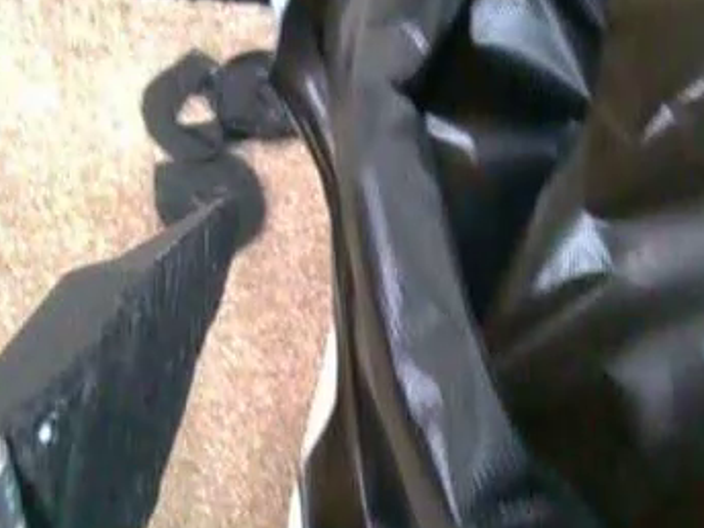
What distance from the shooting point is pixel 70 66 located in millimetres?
437

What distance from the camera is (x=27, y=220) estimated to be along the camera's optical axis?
0.394 meters

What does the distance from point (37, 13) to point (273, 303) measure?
20.9cm

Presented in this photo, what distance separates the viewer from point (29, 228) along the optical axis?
0.392 m

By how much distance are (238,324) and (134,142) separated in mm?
111

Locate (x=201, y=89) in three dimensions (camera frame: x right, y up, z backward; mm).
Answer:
(-96, 87, -452)

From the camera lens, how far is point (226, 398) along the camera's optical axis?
0.382 m

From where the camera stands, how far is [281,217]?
43.3 centimetres

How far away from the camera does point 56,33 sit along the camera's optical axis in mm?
444

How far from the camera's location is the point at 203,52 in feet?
1.527

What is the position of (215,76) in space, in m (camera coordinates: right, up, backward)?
(-0.089, 0.095, -0.458)

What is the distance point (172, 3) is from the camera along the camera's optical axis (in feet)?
1.559
